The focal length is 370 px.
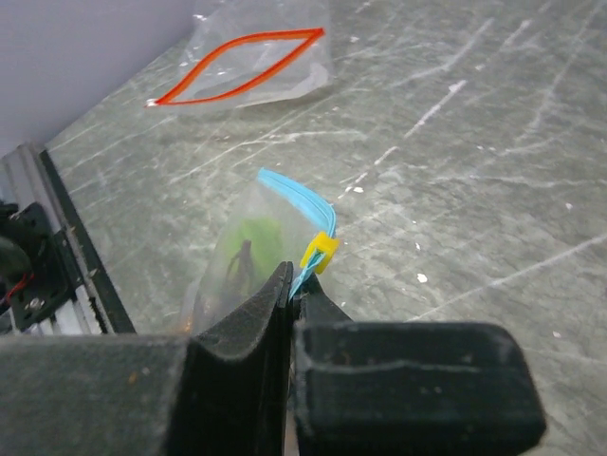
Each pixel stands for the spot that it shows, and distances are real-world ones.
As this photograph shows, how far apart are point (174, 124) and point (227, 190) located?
0.177 meters

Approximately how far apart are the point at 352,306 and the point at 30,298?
0.370m

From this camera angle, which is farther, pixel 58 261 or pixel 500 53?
pixel 58 261

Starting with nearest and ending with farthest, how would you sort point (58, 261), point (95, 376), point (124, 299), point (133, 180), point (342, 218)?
point (95, 376) < point (342, 218) < point (124, 299) < point (58, 261) < point (133, 180)

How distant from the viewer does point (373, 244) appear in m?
0.334

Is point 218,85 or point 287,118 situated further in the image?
point 218,85

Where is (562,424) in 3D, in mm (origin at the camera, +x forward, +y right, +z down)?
(228, 156, 123)

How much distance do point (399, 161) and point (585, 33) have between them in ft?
0.795

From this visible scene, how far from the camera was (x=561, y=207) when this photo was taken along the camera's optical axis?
0.981 ft

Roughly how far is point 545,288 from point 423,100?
23.4 cm

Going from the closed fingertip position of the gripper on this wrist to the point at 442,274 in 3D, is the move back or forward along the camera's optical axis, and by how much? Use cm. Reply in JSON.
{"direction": "forward", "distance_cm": 15.1}

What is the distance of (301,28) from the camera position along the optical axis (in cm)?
41.8

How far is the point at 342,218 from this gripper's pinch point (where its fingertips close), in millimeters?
213

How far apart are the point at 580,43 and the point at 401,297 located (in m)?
0.333

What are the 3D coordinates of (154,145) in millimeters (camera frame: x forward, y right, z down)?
(523, -221, -112)

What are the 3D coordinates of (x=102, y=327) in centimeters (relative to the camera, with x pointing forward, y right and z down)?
(38.3, -21.5, 10.5)

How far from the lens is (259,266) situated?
0.360 meters

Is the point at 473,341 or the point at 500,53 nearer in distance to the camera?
the point at 473,341

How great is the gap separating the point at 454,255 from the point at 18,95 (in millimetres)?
701

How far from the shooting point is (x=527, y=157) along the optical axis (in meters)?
0.332

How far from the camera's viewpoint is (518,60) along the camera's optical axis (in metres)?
0.396

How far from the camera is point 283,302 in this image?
0.100 m

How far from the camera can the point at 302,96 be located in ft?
1.563

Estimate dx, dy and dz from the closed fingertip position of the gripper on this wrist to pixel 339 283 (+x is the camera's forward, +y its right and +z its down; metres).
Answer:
(0.175, 0.028, 0.034)

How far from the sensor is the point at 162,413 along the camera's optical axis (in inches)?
1.16

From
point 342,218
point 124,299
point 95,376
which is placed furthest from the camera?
point 124,299

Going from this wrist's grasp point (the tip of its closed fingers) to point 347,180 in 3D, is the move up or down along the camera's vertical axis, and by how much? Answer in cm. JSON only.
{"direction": "up", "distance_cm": 6.2}
